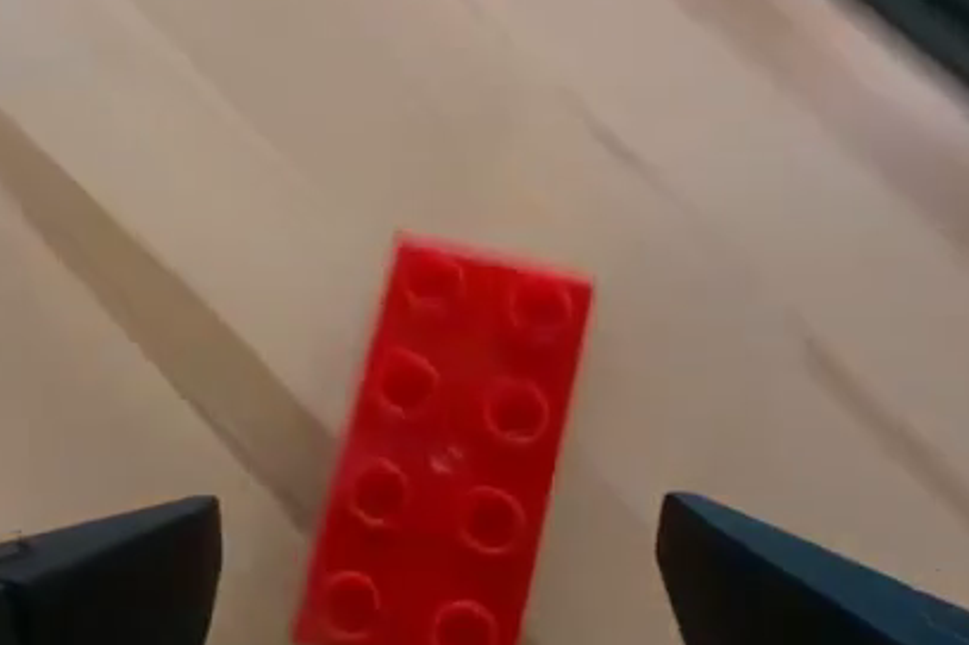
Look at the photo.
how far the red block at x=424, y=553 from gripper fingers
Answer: 0.4 centimetres from the fingertips.
